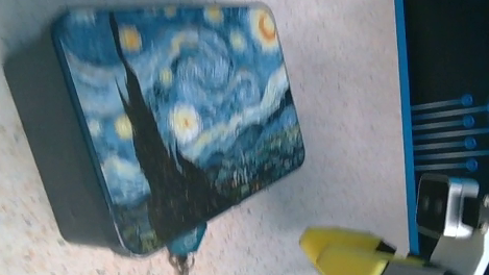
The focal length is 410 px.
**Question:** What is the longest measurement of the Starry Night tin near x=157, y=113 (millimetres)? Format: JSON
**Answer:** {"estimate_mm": 184}

